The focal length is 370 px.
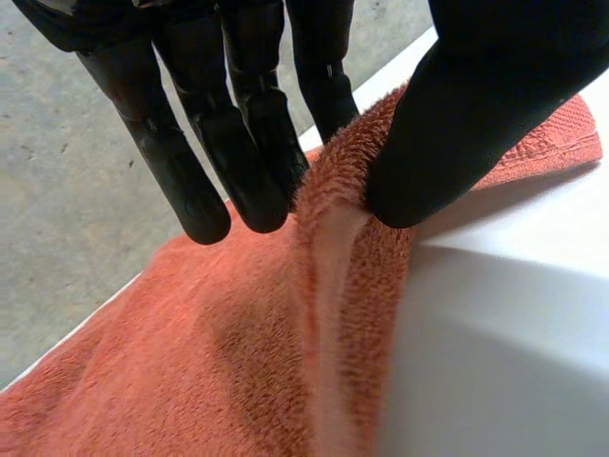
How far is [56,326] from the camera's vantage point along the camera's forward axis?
0.403 m

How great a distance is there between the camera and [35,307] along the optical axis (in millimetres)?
393

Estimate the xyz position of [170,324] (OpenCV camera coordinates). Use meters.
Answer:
(-0.071, 0.049, 0.197)

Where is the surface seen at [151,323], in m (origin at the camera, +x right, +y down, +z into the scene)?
(-0.088, 0.053, 0.214)

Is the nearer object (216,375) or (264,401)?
(264,401)

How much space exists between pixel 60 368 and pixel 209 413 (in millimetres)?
143

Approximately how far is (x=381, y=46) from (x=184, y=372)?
1.833 ft

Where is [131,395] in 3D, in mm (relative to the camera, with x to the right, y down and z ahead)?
(-76, 72, 162)

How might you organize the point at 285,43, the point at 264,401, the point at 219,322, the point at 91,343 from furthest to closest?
1. the point at 285,43
2. the point at 91,343
3. the point at 219,322
4. the point at 264,401

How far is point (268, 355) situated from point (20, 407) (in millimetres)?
151

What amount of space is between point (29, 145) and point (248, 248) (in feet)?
1.023

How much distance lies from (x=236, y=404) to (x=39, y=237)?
377mm

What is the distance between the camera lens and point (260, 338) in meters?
0.139

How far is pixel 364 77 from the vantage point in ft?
1.815

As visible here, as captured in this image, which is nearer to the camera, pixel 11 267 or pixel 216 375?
pixel 216 375

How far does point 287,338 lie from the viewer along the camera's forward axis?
12.9cm

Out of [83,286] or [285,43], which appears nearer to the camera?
[83,286]

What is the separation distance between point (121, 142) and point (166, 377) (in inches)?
13.38

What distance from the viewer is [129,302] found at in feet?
0.818

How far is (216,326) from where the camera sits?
0.167 meters

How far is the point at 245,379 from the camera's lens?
12.6cm

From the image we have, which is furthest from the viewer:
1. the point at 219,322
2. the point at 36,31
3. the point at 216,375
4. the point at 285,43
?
the point at 285,43

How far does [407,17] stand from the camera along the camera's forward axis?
22.89 inches
